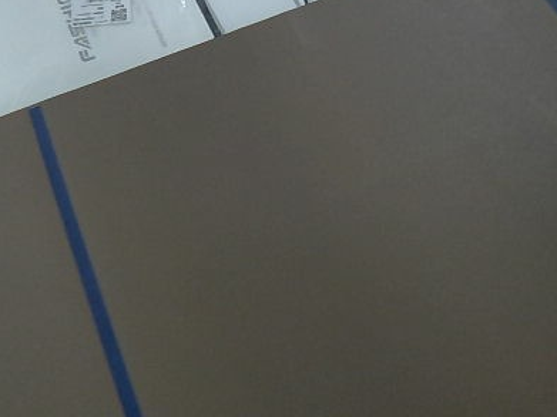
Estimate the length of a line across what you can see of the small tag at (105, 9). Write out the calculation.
Physical span ≈ 5.9 cm
Opposite edges: (72, 13), (130, 7)
Span in the image = √((130 - 72)² + (13 - 7)²) = 58 px
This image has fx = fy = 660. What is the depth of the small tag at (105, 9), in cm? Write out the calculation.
Depth = focal length × physical span / span in the image = 660 × 5.9 / 58 = 67.1 cm
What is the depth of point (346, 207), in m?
0.449
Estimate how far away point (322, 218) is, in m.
0.447
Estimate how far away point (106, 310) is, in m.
0.432
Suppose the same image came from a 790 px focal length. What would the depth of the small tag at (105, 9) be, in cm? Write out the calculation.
Depth = focal length × physical span / span in the image = 790 × 5.9 / 58 = 80.4 cm
